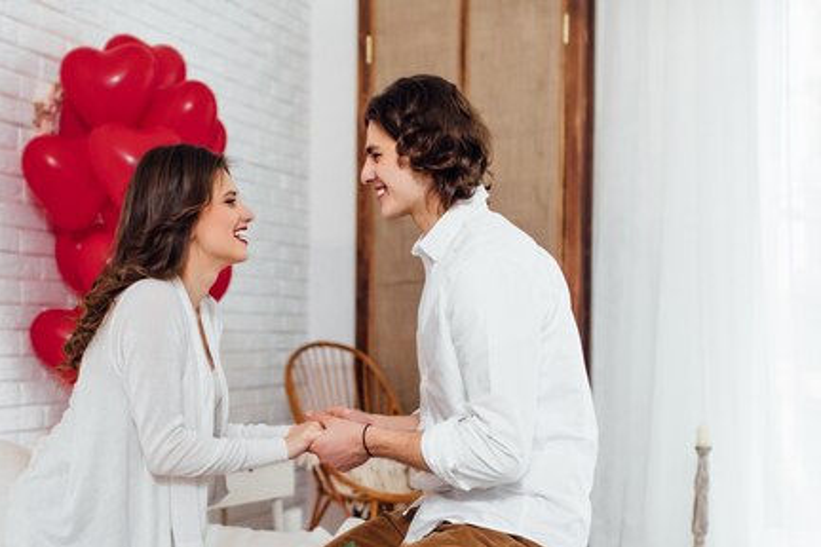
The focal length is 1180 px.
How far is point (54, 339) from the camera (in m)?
3.219
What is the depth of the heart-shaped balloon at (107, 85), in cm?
308.8
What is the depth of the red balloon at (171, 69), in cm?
321.3
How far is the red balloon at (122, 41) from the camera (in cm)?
324.4
